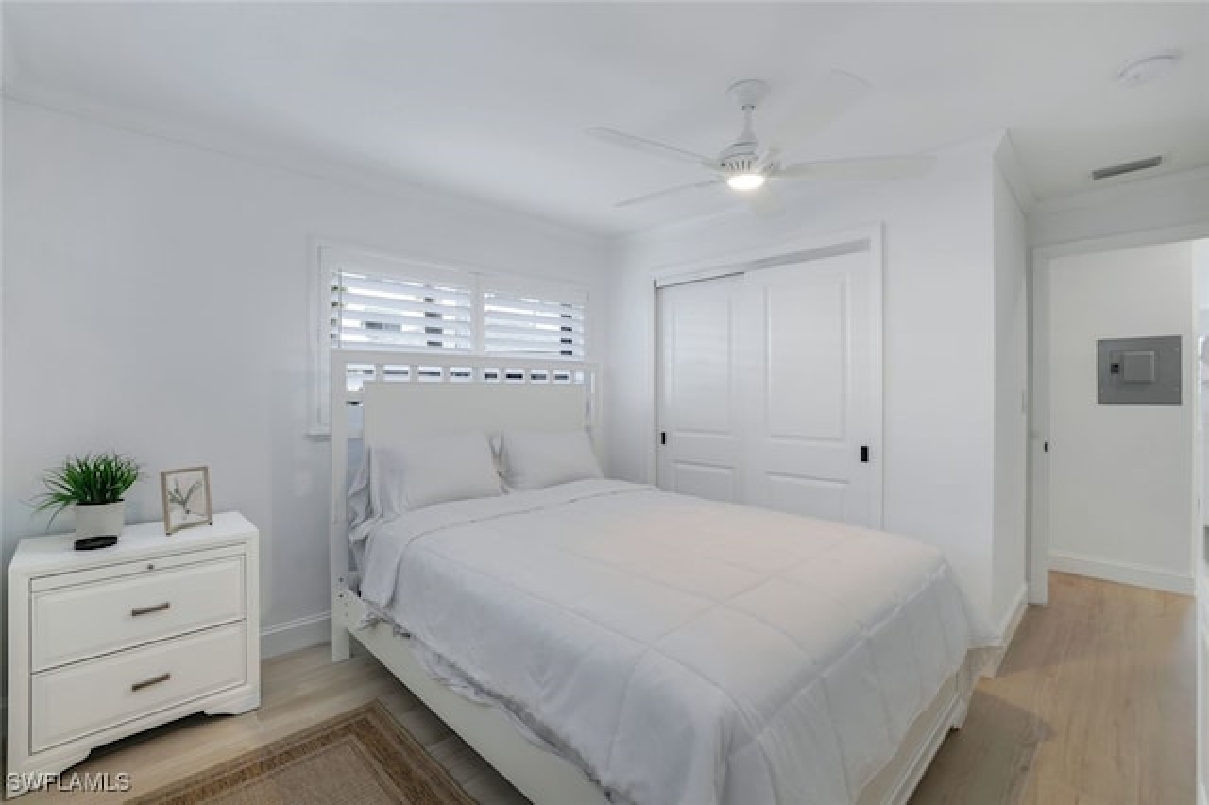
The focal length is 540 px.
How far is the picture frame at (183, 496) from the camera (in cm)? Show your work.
Opposite edges: (186, 467), (186, 529)
Real span ≈ 25.6 cm
Apparent span = 529 - 467 = 62 px
Depth = focal length * real span / apparent span = 540 * 25.6 / 62 = 223.0 cm
